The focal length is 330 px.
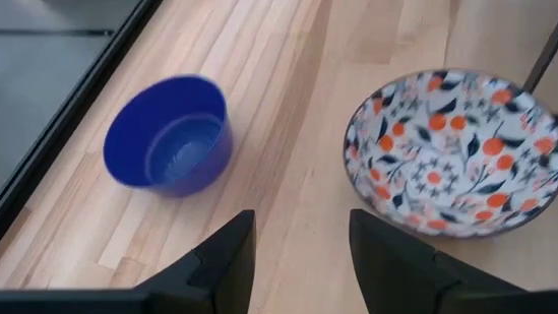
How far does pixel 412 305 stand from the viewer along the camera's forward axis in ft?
0.22

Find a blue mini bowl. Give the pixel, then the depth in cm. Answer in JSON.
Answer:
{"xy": [172, 136], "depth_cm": 33.9}

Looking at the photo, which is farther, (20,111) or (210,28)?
(20,111)

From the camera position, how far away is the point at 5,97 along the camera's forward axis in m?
2.17

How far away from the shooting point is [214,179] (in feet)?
0.97

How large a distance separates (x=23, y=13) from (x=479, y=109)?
3623 millimetres

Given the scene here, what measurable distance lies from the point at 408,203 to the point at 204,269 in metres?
0.19

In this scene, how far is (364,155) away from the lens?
0.764 ft

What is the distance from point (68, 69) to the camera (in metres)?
2.15

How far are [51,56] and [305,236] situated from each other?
8.914 feet

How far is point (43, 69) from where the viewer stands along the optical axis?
2236 millimetres

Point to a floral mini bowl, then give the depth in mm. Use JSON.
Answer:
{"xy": [455, 150], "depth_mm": 241}

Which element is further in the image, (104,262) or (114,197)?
(114,197)

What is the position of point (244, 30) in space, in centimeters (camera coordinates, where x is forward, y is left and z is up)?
(40.2, 4.2, 15.2)

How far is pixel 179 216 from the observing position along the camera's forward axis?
288 mm

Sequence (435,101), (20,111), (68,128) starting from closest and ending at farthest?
(435,101) → (68,128) → (20,111)

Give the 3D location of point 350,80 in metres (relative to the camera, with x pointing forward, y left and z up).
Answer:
(0.318, -0.068, 0.072)

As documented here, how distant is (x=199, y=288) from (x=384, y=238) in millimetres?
46

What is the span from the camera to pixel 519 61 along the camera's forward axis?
11.08 inches
